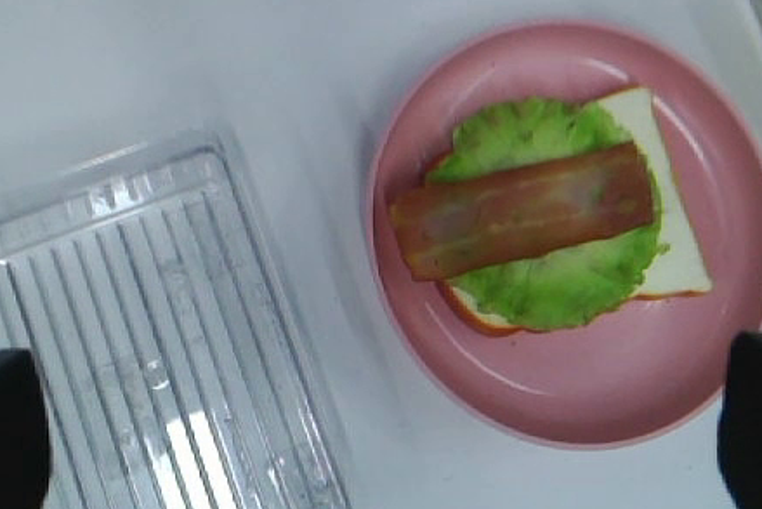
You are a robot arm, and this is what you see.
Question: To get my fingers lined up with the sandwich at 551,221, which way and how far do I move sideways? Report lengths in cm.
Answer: 8.6 centimeters right

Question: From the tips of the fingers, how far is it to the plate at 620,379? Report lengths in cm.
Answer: 34.6 centimeters

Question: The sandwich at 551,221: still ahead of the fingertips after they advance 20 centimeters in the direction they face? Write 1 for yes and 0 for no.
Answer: 1

